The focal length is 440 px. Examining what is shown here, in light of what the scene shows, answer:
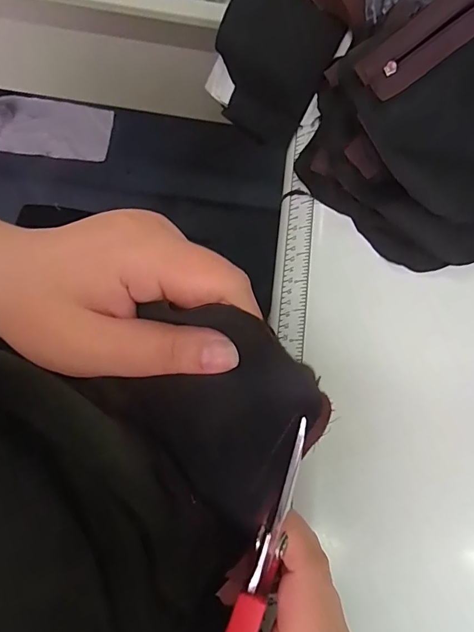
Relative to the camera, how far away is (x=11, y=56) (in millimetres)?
526

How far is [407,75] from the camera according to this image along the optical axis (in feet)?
1.07

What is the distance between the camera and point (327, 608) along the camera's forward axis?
0.575 feet

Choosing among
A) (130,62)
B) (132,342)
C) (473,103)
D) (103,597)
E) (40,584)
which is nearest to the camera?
(132,342)

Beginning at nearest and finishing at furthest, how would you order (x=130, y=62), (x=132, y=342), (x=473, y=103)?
(x=132, y=342) → (x=473, y=103) → (x=130, y=62)

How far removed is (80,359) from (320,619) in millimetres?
143

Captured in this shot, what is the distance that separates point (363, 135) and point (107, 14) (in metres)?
0.30

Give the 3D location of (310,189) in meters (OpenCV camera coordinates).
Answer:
(0.066, -0.111, 0.385)

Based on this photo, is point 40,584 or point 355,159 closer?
point 40,584

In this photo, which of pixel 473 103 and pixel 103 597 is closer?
pixel 103 597

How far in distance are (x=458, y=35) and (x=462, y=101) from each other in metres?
0.04

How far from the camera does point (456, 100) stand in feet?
1.10

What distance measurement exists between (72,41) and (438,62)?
386 millimetres

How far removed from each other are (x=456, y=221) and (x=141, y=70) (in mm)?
394

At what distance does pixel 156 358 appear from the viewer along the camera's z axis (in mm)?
162

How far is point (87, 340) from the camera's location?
6.26 inches

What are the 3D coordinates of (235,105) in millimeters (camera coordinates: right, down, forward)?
(1, -216, 456)

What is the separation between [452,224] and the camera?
350 millimetres

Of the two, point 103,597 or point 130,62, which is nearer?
point 103,597

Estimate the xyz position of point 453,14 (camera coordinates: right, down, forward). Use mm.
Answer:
(160, -220, 317)

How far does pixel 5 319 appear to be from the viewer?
0.576 feet

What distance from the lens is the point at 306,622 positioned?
0.17 m

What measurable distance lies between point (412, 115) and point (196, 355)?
287 millimetres
